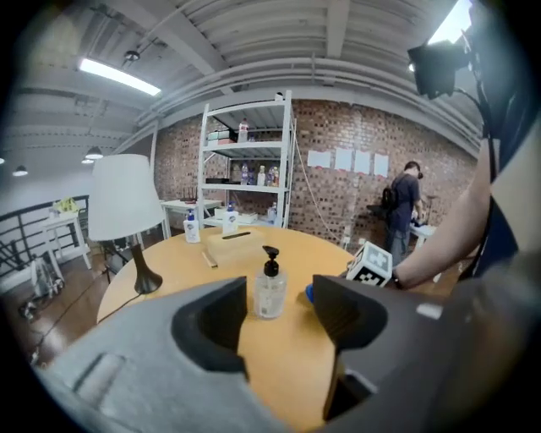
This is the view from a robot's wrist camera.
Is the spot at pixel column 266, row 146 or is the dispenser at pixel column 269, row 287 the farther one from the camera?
the spot at pixel column 266, row 146

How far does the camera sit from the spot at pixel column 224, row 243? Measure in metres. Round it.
0.44 m

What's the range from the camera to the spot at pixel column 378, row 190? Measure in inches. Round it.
56 in

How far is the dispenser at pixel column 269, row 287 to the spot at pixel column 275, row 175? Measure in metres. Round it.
1.14 m

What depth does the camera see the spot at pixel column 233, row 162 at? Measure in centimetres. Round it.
179 cm

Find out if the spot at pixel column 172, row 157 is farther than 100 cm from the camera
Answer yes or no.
yes

